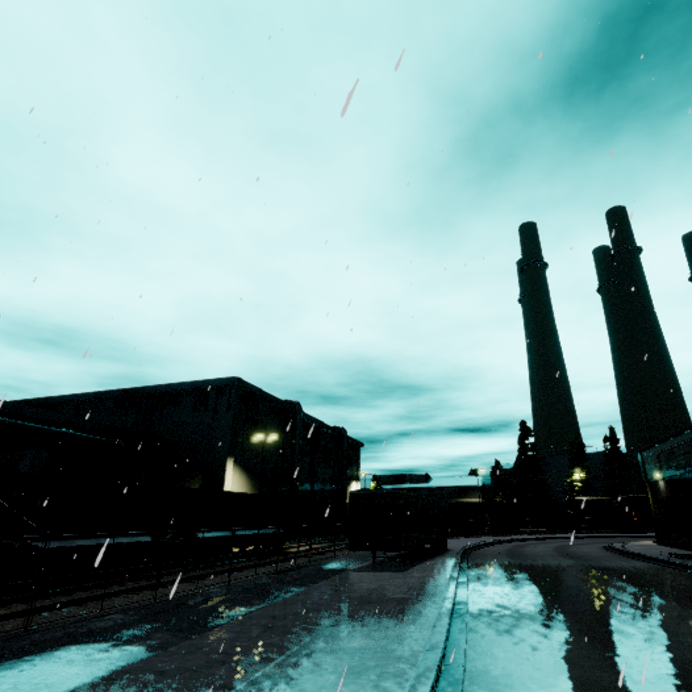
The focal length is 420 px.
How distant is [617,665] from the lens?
7245 mm

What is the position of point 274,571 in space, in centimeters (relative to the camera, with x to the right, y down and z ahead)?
(-356, 1165, 2090)

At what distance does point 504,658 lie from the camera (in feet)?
25.6

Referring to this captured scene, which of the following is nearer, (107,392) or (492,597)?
(492,597)

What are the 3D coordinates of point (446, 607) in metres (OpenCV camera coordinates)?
(2.85, 7.46, 11.20)

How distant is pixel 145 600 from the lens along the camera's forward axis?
13.5 meters

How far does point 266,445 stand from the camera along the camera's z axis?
155 ft

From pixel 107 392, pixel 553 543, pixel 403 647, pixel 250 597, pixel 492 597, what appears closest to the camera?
pixel 403 647

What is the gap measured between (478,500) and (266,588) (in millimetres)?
61676

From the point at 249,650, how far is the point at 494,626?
622cm

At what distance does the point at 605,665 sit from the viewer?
23.8 feet

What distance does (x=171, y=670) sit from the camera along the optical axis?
704 cm

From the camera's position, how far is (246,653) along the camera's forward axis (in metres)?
7.82

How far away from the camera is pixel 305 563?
79.5ft

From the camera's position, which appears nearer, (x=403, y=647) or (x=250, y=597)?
(x=403, y=647)

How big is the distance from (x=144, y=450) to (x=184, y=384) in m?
7.32

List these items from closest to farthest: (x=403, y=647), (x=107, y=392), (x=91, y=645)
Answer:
(x=403, y=647) → (x=91, y=645) → (x=107, y=392)

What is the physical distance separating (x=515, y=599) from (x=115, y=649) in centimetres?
1185

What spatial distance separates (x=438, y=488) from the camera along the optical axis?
72554mm

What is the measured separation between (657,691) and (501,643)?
326 cm

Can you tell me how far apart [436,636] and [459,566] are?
594 inches

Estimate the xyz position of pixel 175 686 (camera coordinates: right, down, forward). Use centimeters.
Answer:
(-260, 530, 635)
